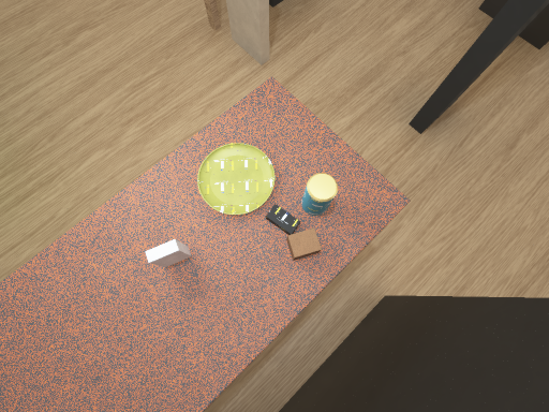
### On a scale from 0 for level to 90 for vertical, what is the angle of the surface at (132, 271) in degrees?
0

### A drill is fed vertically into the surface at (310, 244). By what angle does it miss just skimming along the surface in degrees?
90

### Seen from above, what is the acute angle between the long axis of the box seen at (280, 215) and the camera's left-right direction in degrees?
36

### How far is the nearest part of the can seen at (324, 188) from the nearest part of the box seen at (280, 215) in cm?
3.2

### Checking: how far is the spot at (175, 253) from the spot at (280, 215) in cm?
25.0

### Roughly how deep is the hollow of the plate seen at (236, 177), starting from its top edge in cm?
1.3

